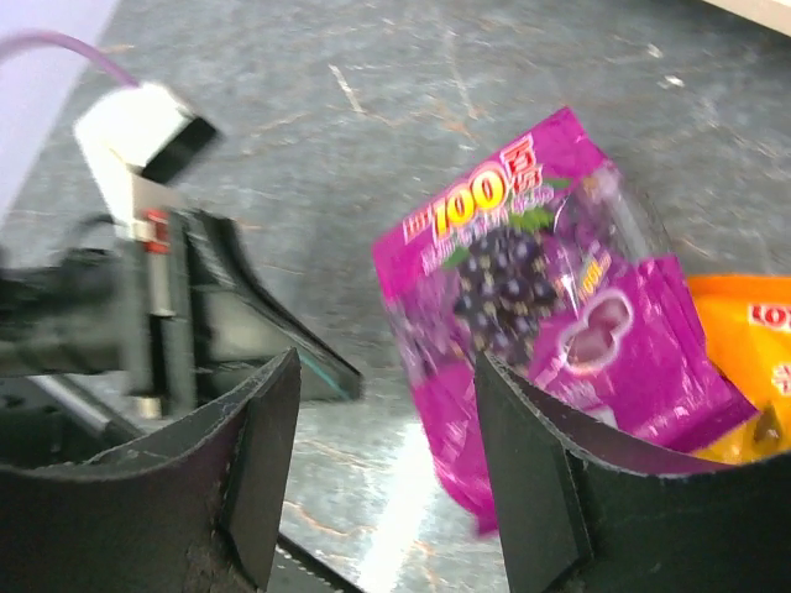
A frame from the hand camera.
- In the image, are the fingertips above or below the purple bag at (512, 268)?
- Below
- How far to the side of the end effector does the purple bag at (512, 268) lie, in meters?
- Right: 0.058 meters
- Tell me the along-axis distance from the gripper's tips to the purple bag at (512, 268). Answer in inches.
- 3.0 inches
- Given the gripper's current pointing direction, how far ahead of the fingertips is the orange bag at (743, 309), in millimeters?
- 41 millimeters
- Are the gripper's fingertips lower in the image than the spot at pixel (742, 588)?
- No
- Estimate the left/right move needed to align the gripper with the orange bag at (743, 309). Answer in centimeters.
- Right: 14.5 centimeters
